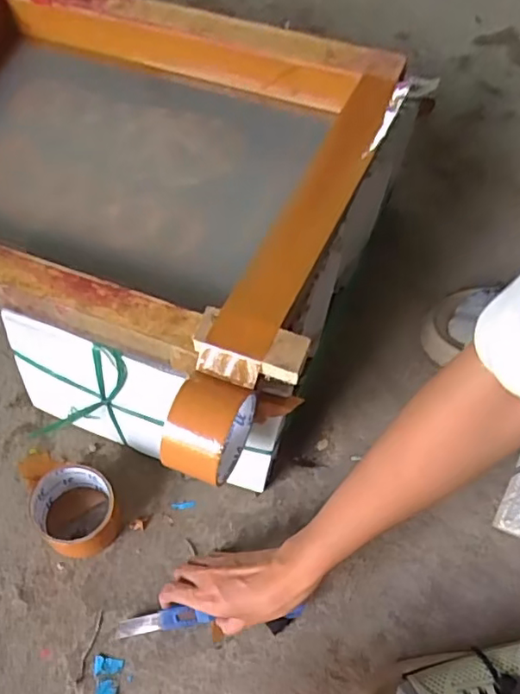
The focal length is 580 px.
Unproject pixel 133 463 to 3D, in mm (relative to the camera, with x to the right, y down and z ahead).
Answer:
(-136, 130, 601)

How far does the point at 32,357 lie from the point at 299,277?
262mm

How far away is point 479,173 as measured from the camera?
0.872 meters

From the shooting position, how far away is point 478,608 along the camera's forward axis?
20.47 inches

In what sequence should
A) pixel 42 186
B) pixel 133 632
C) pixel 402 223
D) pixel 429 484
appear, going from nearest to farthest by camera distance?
pixel 429 484 → pixel 133 632 → pixel 42 186 → pixel 402 223

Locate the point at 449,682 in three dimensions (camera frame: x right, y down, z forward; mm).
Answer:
(159, 275, 426)

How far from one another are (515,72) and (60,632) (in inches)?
37.48

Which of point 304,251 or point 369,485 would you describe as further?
point 304,251

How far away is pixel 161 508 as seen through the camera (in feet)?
1.864

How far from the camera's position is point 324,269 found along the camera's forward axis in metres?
0.577

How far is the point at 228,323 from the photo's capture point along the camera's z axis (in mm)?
465

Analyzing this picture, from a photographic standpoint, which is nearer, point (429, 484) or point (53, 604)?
point (429, 484)

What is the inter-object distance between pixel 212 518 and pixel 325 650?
0.173 meters

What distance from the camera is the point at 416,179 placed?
33.53 inches

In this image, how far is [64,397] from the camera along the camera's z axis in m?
0.598

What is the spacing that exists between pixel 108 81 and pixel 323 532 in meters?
0.554

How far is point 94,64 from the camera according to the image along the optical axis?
0.730m

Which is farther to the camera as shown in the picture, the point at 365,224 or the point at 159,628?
the point at 365,224

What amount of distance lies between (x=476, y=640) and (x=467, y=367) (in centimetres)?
32.0

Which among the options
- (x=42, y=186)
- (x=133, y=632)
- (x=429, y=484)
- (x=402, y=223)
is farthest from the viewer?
(x=402, y=223)

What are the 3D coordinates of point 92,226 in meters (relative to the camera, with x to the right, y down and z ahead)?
(-0.159, -0.098, 0.591)

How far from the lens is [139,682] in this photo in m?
0.462

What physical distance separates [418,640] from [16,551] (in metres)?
0.405
